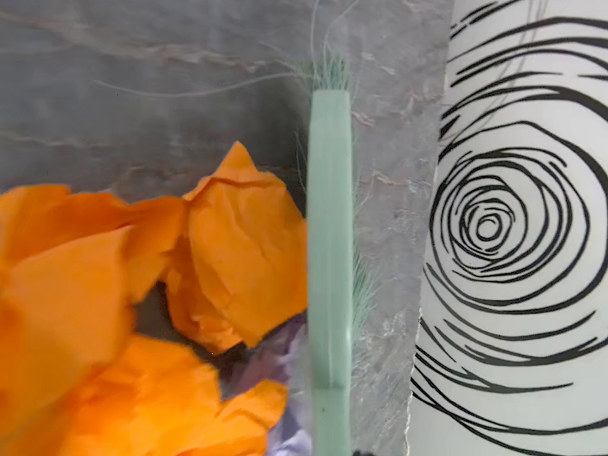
What's the range from the camera to the lilac scrap near x=276, y=349? Use inches.

Its depth is about 6.0 inches.

Say which is nearer to the lens: the point at x=587, y=298 or the point at x=361, y=175.

The point at x=361, y=175 is in front.

Need to know the nearer one: the point at x=163, y=118 or the point at x=371, y=38.

The point at x=163, y=118 is in front.

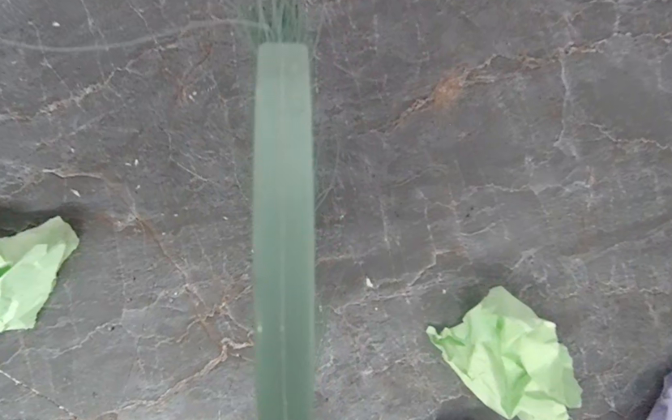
What's the range from the camera to the point at x=408, y=165? Use inches.

Its depth is about 10.3 inches.

Say which is nearer to the lens: the point at x=613, y=63 or the point at x=131, y=349.

The point at x=131, y=349 is in front.

Need to know the nearer one: the point at x=324, y=125 or the point at x=592, y=31.

The point at x=324, y=125 is in front.

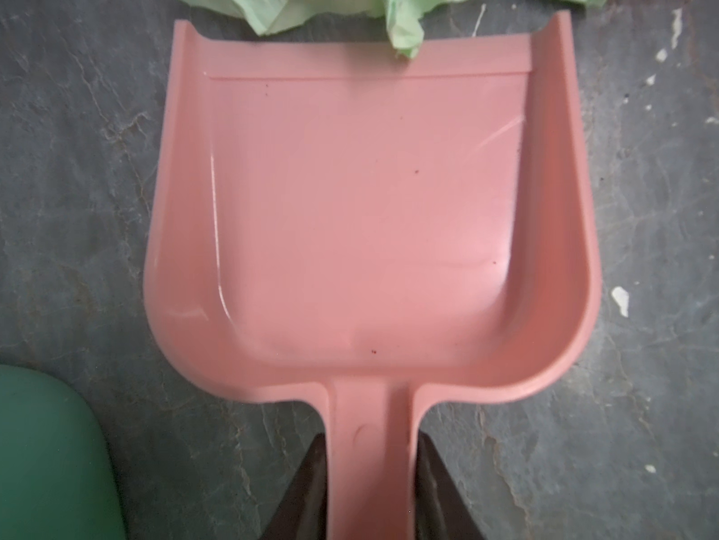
What's the range from the camera to the yellow-green liner near x=15, y=453? Use inches.

Its depth is about 4.3 inches.

Say which is nearer to the lens: the point at x=458, y=513 or the pink dustpan near x=366, y=210.

The point at x=458, y=513 is in front.

Need to know the nearer one: the point at x=109, y=205 or the point at x=523, y=220.

The point at x=523, y=220 is in front.

